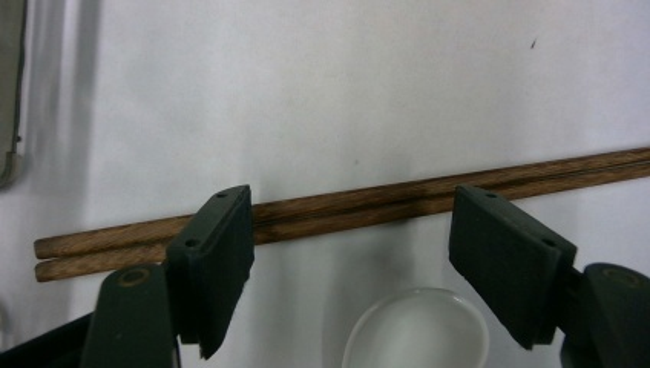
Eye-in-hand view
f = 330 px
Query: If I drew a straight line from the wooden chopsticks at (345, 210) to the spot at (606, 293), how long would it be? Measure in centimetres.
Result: 7.8 centimetres.
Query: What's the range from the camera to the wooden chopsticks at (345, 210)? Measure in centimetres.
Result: 12.0 centimetres.
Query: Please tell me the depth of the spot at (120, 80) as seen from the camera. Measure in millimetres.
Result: 117 millimetres.
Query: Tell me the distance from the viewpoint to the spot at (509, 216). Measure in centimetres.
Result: 7.0 centimetres.
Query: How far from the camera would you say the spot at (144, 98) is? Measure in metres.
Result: 0.117 metres.
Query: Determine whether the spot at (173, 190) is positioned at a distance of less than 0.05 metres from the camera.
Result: No.
